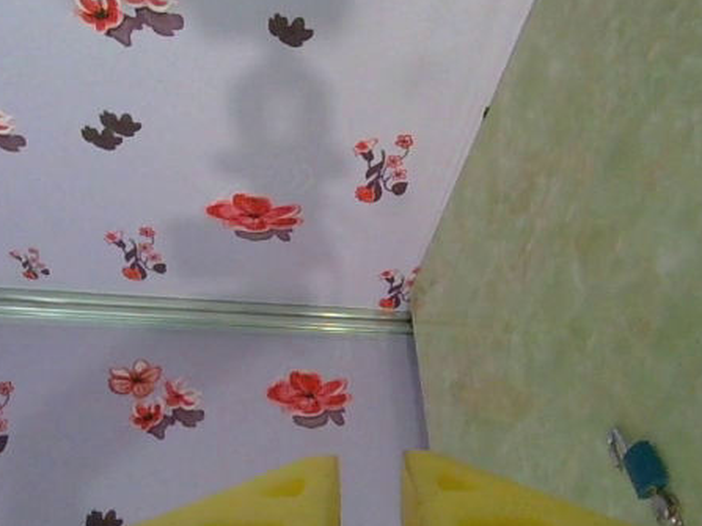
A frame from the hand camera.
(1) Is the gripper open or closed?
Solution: It is open.
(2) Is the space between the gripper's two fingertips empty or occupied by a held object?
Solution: Empty, with no held object
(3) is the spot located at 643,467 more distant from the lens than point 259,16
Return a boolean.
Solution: False
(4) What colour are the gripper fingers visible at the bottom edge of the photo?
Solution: The gripper fingers are yellow.
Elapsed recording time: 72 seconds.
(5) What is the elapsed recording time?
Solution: The elapsed recording time is 72 seconds.
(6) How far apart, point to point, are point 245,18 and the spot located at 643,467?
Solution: 48.2 cm.
